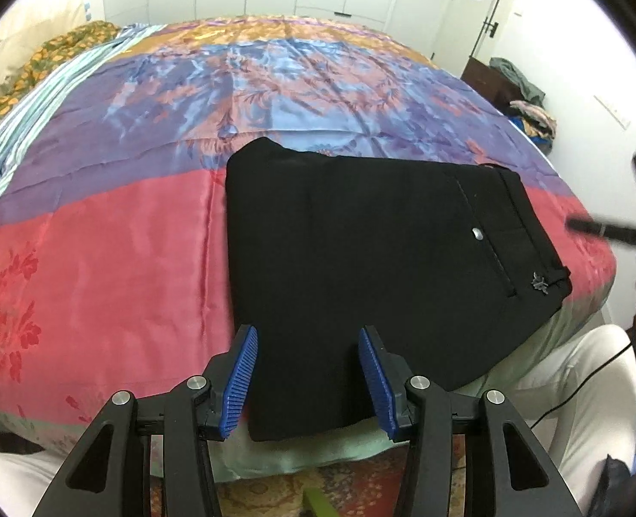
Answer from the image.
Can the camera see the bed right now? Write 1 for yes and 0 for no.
1
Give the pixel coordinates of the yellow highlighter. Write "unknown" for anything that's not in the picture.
unknown
